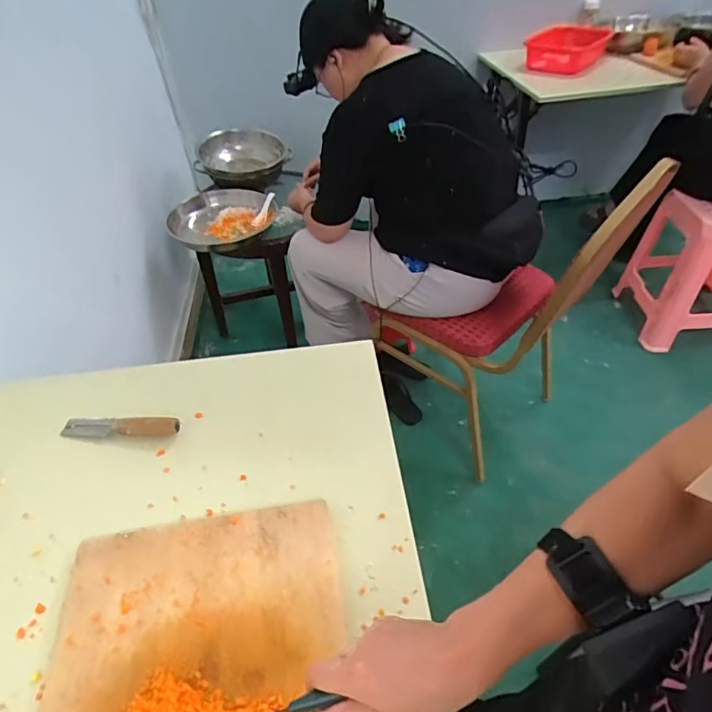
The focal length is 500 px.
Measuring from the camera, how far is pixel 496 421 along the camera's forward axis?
1.50m

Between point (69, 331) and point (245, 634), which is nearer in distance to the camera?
point (245, 634)

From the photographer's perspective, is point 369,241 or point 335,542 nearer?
point 335,542

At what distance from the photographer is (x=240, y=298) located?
184.5 centimetres

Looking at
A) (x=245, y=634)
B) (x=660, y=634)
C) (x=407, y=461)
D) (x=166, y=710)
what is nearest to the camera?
(x=660, y=634)

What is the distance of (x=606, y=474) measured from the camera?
1400 millimetres

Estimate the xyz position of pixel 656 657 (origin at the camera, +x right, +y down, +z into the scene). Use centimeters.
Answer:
(18.6, 18.6, 31.2)

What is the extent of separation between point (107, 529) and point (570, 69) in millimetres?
2043

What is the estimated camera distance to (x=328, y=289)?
4.515ft

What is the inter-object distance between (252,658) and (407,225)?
3.390ft

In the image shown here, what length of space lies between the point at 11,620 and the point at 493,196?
118.1 cm

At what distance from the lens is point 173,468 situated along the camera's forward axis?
64.2cm

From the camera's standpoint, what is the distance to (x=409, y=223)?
126.7 cm

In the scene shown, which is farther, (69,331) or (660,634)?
(69,331)

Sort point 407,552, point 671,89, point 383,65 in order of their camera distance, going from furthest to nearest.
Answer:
point 671,89
point 383,65
point 407,552

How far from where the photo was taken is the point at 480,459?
4.515 ft

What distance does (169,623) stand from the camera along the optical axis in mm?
492

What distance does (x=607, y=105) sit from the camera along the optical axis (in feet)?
5.81

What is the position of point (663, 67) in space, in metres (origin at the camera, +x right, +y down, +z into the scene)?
(1.042, -0.979, 1.711)

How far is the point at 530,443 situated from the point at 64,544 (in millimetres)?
1219

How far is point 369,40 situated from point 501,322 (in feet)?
2.47

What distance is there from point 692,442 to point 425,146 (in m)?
0.91

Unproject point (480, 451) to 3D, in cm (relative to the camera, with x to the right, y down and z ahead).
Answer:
(33.5, 25.9, 136.4)
